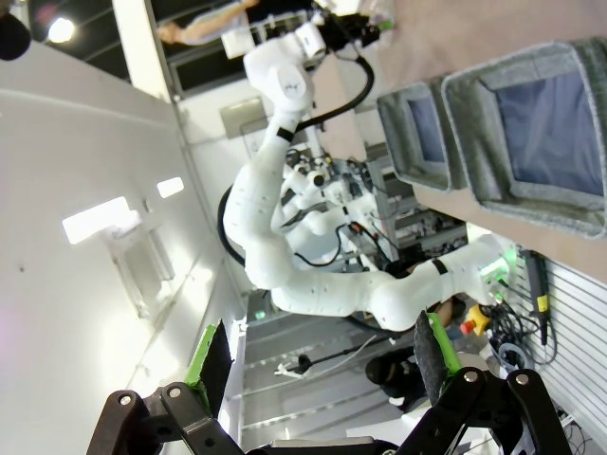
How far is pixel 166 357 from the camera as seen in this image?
2.56 meters

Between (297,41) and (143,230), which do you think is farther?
(143,230)

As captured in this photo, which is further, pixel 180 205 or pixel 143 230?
pixel 180 205

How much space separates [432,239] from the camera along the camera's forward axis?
6.693 feet

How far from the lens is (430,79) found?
0.60m

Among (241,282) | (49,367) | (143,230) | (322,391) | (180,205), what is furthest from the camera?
(241,282)

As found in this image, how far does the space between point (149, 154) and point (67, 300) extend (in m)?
2.51

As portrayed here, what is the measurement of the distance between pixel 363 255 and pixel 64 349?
1.90 meters

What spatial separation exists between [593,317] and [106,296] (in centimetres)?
257.2

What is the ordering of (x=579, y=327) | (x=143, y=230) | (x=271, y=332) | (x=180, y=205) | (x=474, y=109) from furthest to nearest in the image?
(x=271, y=332), (x=180, y=205), (x=143, y=230), (x=579, y=327), (x=474, y=109)

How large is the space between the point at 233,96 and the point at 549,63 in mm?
5857

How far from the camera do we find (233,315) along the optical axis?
5.14m

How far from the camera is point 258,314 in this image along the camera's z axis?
549.3cm

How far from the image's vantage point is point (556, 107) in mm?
350

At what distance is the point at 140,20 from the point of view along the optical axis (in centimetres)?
440.5

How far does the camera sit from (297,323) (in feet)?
16.73

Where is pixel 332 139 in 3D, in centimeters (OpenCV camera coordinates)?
(21.1, -64.1, 224.7)

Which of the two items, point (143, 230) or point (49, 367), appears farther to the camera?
point (143, 230)

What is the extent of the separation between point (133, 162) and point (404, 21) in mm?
3332

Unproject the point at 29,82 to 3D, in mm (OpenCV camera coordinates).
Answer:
(-1865, -1056, 1686)

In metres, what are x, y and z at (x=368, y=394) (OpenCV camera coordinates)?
(0.784, 1.836, 3.685)

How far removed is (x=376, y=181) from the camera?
1840mm

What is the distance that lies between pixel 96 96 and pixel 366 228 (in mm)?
2760
